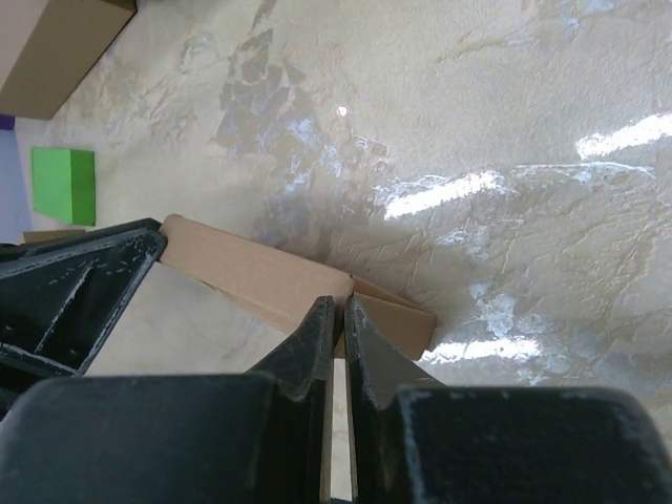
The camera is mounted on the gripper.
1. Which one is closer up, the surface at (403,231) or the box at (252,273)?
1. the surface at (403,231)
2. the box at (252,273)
2. the box at (252,273)
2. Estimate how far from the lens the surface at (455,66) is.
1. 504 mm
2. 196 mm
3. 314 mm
2. 196 mm
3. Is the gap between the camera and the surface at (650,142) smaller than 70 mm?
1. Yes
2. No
2. No
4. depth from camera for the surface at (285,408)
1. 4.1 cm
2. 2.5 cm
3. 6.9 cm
1. 4.1 cm
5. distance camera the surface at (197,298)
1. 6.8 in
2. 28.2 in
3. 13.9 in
3. 13.9 in
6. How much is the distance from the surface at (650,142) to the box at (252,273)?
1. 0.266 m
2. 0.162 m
2. 0.162 m
